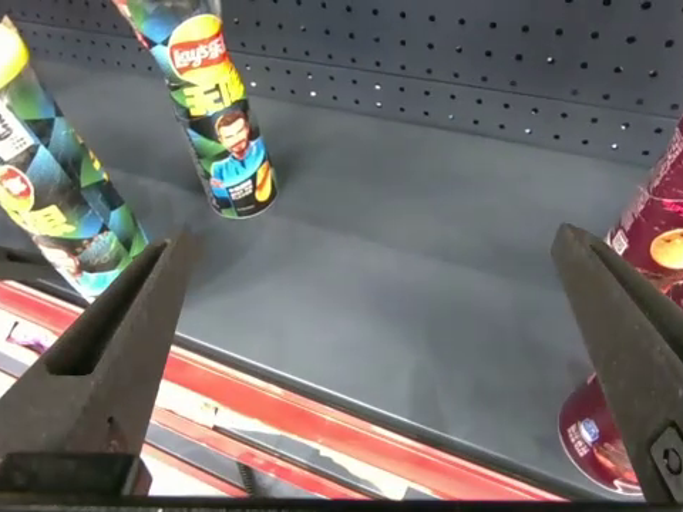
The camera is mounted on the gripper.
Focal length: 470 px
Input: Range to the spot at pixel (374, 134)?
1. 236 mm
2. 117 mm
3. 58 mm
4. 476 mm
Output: 4
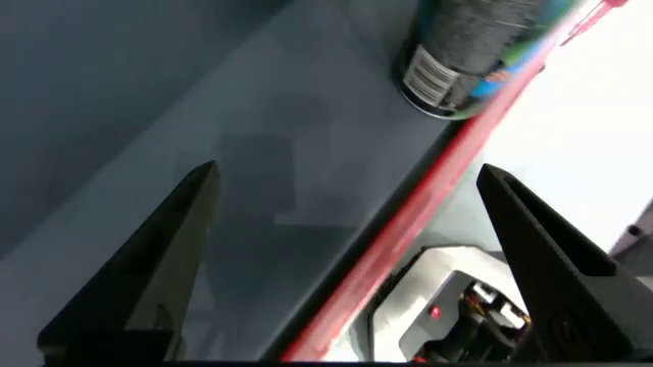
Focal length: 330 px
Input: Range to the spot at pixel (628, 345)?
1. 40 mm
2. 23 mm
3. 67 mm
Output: 3
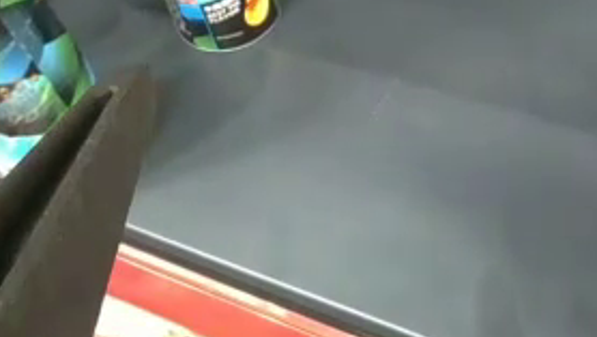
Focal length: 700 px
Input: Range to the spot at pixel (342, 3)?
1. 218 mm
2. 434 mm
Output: 2
